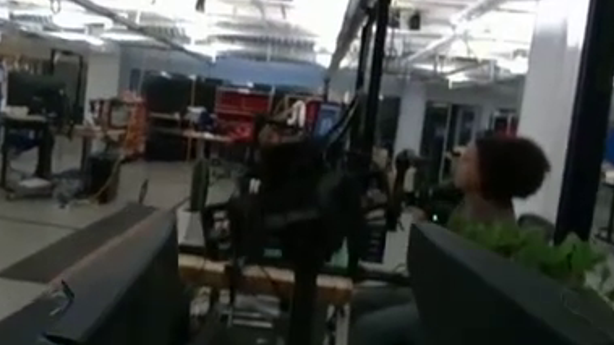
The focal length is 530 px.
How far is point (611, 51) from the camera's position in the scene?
0.713 m

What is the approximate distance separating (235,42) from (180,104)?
3.212 ft

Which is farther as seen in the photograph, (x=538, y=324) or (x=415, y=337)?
(x=415, y=337)

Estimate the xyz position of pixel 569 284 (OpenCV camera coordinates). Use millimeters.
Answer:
(289, 123, 610)

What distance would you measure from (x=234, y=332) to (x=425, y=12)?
13.813 feet

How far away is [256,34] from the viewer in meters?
5.845

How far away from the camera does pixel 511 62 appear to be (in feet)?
18.353

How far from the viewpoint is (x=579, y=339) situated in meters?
0.065

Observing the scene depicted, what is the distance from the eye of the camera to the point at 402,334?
2.044 meters

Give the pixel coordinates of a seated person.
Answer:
(481, 204)

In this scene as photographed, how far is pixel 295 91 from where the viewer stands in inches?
234.55

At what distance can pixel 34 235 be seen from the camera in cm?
488.2

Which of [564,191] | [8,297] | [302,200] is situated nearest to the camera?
[302,200]

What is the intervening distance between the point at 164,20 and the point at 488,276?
20.299ft

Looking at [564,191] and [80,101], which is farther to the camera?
[80,101]

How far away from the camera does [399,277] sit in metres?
2.033

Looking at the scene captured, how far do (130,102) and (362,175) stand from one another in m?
5.944

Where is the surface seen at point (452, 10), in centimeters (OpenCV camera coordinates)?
(150.6, -169.3, 556.7)
